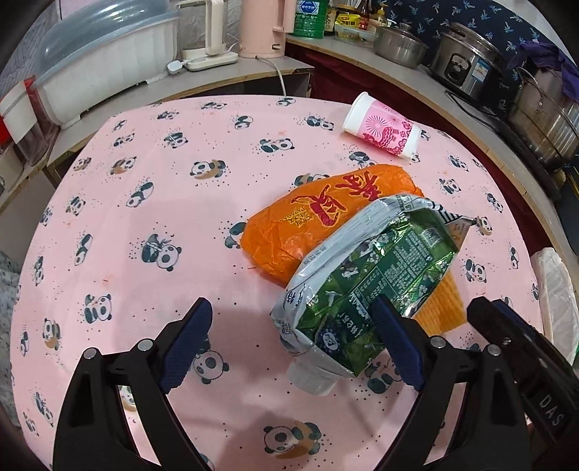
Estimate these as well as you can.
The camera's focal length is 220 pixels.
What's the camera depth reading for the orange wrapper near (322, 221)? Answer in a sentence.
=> The camera sees the orange wrapper near (322, 221) at a depth of 13.4 centimeters.
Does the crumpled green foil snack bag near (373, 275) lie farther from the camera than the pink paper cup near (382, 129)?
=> Nope
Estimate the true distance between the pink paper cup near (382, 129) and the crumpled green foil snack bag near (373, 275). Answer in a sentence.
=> The actual distance between the pink paper cup near (382, 129) and the crumpled green foil snack bag near (373, 275) is close to 17.6 centimeters.
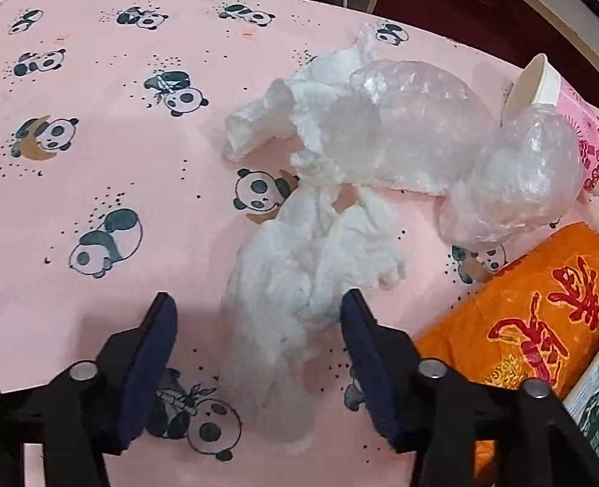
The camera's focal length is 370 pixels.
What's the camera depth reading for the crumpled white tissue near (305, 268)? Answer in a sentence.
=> The camera sees the crumpled white tissue near (305, 268) at a depth of 12.1 centimeters.
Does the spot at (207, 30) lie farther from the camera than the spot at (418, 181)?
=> Yep
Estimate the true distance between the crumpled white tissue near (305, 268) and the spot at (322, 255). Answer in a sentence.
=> The actual distance between the crumpled white tissue near (305, 268) and the spot at (322, 255) is close to 0.8 centimeters.
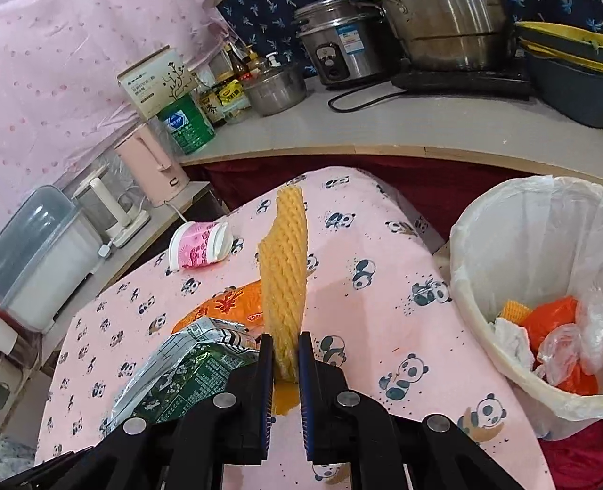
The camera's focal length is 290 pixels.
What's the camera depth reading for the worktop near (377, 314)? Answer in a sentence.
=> The camera sees the worktop near (377, 314) at a depth of 23.1 centimeters.
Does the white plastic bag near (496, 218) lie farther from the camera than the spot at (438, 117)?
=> Nope
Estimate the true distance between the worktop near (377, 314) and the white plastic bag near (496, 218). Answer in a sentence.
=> The actual distance between the worktop near (377, 314) and the white plastic bag near (496, 218) is close to 17.3 centimeters.
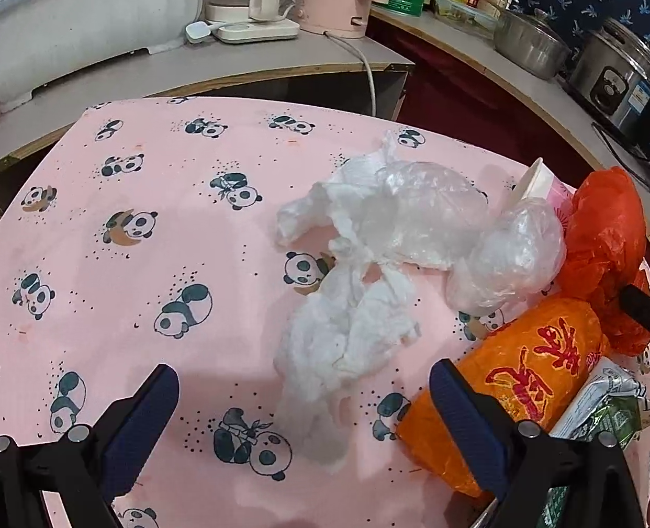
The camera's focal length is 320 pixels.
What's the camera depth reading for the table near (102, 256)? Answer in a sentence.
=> The camera sees the table near (102, 256) at a depth of 15.4 centimeters.
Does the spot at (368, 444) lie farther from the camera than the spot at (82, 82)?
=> Nope
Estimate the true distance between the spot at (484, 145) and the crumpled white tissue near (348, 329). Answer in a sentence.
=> The actual distance between the spot at (484, 145) and the crumpled white tissue near (348, 329) is close to 57.3 centimeters.
